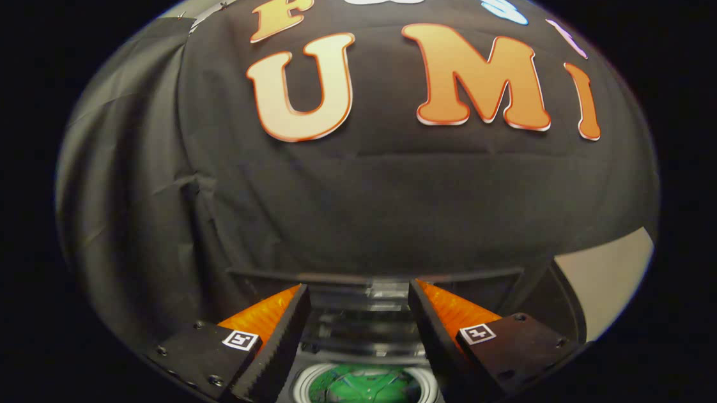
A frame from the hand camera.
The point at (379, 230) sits 57 centimetres from the camera.
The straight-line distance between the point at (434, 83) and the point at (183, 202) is 80 centimetres.
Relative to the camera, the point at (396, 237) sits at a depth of 57 centimetres.
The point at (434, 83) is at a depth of 37 centimetres.
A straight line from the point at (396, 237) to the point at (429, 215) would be 12 centimetres long.
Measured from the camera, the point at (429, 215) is 52 centimetres away.
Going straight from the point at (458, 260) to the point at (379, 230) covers 27 centimetres.
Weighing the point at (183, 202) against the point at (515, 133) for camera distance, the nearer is the point at (515, 133).
